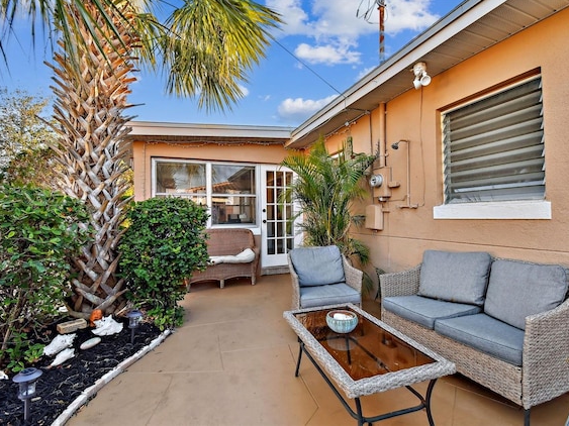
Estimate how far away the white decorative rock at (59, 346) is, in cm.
265.2
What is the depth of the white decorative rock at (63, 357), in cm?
251.2
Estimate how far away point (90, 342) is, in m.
2.800
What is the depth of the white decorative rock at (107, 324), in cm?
302.7
